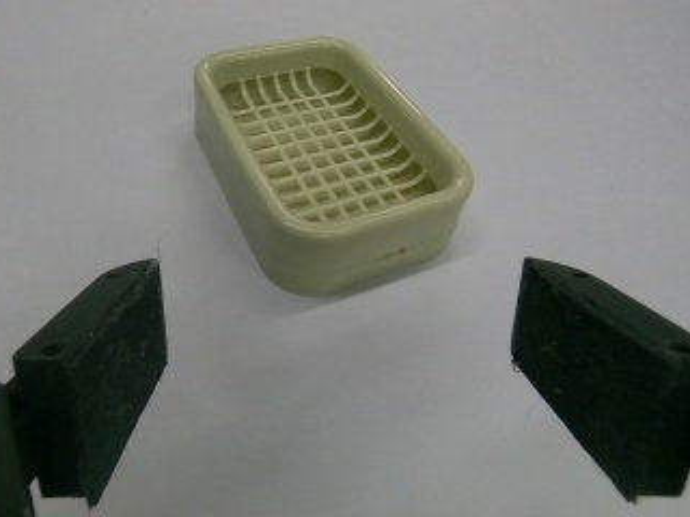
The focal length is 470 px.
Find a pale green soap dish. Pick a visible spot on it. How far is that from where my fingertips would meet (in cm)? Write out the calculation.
Where the fingertips would meet: at (331, 289), depth ≈ 11.4 cm
Pale green soap dish: at (343, 175), depth ≈ 19.5 cm
Ahead = object depth - fingertip depth = 19.5 - 11.4 = 8.1 cm
Right of the fingertips ≈ 1.2 cm
Down from the fingertips ≈ -4.2 cm
Straight-line distance = √(ahead² + right² + down²) = √(8.1² + 1.2² + (-4.2)²) = 9.2 cm
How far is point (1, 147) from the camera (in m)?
0.214
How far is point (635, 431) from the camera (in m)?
0.069
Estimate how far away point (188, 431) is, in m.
0.144
